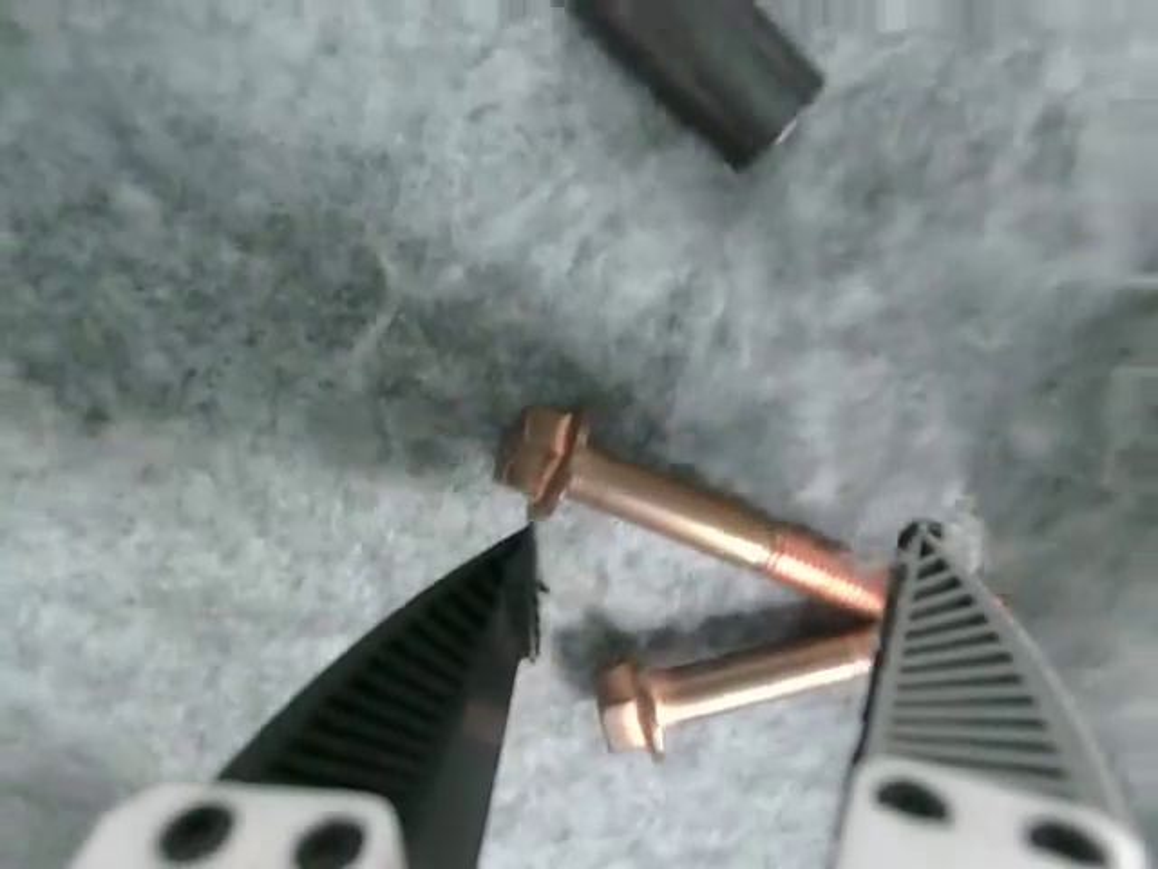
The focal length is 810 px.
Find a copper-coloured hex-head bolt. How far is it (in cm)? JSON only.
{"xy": [549, 460], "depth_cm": 13.1}
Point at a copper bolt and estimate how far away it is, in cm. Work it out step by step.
Location: (645, 701)
Opposite edges: (601, 714), (849, 679)
Size in pixels = sqrt((849 - 601)^2 + (714 - 679)^2) = 250 px
Actual size ≈ 4.5 cm
Distance = focal length * actual size / size in pixels = 810 * 4.5 / 250 = 14.6 cm
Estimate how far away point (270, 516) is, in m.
0.140
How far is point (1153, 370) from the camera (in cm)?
14.0
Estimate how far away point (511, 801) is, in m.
0.156
